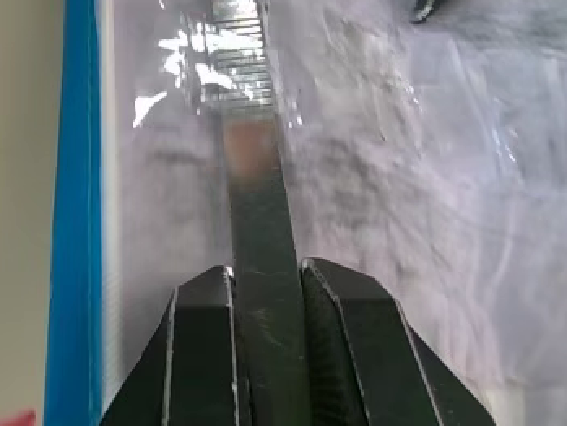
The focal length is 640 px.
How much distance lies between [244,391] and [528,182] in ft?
0.355

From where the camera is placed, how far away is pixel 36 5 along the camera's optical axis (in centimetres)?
14.7

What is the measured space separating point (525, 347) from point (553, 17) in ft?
0.278

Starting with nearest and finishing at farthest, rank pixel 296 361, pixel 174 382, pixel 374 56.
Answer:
pixel 174 382, pixel 296 361, pixel 374 56

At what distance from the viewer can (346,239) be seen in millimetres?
138

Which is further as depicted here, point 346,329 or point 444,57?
point 444,57

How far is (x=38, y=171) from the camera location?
0.443 ft

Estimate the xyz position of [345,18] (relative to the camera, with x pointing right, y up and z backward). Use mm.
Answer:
(14, 47, -158)

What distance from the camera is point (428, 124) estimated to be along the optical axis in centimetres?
15.2

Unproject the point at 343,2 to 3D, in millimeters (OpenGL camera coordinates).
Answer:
(14, 51, -159)

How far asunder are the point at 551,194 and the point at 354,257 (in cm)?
5.1

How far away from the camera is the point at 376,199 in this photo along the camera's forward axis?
0.469 ft

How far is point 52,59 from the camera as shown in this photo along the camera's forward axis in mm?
144

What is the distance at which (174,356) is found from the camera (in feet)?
0.227

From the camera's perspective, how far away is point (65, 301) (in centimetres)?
12.3

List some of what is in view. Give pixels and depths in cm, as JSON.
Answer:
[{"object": "slim flat silvery instrument", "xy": [247, 166], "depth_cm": 11.3}]

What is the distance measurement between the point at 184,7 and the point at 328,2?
36 millimetres

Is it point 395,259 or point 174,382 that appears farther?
point 395,259
